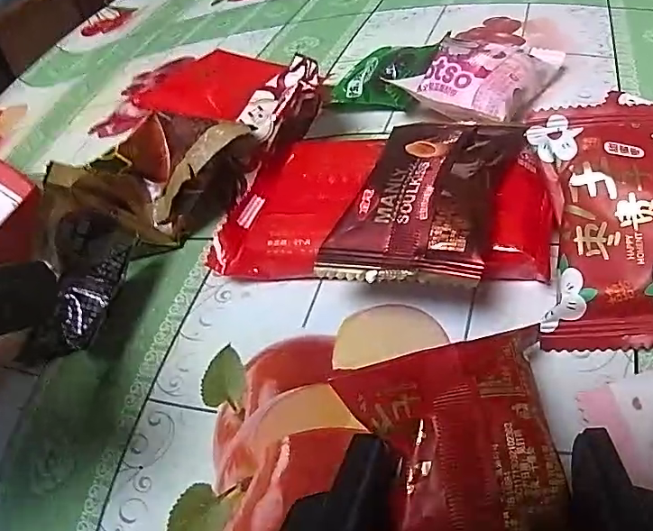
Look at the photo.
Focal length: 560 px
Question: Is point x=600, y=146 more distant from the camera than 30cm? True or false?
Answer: false

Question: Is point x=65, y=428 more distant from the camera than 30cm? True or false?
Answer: false

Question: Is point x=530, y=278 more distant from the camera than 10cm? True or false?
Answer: true

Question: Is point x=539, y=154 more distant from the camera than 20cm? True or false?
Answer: false

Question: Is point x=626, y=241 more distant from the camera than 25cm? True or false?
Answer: false

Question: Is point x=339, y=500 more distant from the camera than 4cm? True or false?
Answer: true

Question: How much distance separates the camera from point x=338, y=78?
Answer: 26.7cm

